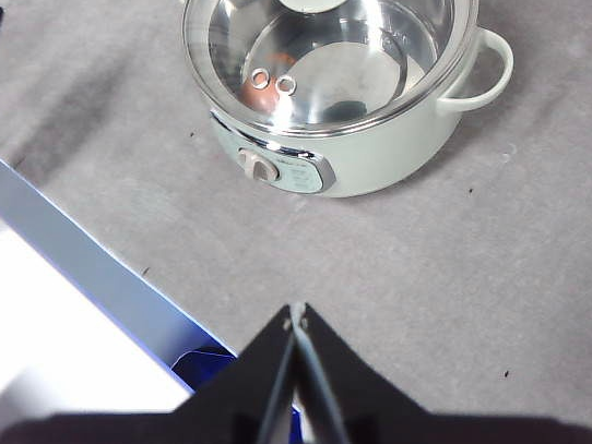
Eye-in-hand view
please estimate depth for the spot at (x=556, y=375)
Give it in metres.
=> Around 0.403 m.
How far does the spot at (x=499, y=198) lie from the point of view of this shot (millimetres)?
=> It's 461 mm away.
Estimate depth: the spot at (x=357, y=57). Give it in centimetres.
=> Roughly 51.5 cm from the viewpoint.
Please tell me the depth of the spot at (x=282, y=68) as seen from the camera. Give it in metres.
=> Around 0.523 m.
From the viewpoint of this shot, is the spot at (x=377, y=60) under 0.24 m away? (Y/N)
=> N.
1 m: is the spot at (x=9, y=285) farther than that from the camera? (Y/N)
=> N.
